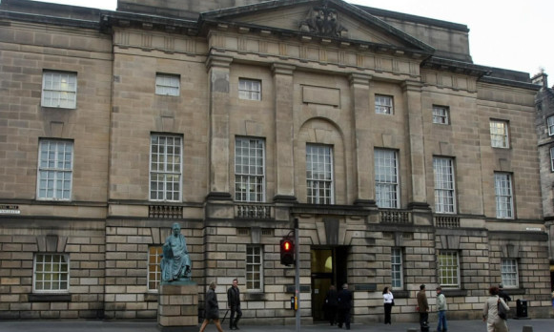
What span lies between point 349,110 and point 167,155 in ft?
29.9

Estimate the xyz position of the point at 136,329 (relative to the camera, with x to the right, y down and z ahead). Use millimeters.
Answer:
(-5024, 5859, 22072)

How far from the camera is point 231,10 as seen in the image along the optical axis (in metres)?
27.5

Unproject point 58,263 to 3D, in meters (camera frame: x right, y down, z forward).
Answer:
(-9.13, 4.09, 25.69)

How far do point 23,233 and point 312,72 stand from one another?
583 inches

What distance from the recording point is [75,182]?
1031 inches

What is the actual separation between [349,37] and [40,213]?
16.5 metres

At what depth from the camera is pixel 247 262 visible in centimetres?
2688

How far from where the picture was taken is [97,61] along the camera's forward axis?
27.4 metres

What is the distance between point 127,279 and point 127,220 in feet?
7.86

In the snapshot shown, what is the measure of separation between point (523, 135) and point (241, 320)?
20.0m

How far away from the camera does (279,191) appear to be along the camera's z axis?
90.0ft

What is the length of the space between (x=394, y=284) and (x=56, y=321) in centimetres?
1517

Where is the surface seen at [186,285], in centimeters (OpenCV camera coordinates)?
(-313, 414, 2128)

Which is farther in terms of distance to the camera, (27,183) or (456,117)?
(456,117)

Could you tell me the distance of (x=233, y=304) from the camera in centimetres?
2275

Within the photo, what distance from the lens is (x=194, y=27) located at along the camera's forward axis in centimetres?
2780

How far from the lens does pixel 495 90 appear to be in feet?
115

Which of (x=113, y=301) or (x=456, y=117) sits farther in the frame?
(x=456, y=117)

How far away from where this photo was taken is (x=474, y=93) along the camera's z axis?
3357 cm
